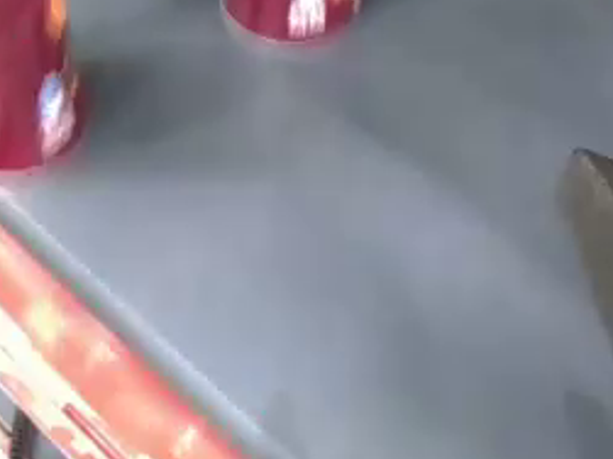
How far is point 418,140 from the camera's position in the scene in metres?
0.354

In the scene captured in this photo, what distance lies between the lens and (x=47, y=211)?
31.1 cm

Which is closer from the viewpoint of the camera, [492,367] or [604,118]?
[492,367]

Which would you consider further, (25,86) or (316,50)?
(316,50)

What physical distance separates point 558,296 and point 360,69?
0.130 m

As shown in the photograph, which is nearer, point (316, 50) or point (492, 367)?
point (492, 367)

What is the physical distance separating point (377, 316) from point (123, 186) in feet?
0.372

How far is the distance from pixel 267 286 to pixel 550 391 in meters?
0.106

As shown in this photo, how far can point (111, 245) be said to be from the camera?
1.008ft

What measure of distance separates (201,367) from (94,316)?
45 millimetres

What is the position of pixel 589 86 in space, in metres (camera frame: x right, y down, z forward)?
(0.124, -0.064, 0.382)

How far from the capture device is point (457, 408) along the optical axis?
11.53 inches

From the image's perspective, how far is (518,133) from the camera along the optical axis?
0.362 meters

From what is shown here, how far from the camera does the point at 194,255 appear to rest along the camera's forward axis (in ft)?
1.018

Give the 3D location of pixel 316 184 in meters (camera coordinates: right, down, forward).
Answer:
(0.003, -0.018, 0.335)

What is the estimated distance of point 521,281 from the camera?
1.062 ft

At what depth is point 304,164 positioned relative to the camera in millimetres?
340

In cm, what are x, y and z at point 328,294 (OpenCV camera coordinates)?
(0.7, 2.5, 30.9)

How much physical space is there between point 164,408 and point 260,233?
0.260 ft

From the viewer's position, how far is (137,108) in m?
0.347

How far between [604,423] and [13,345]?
0.217 metres
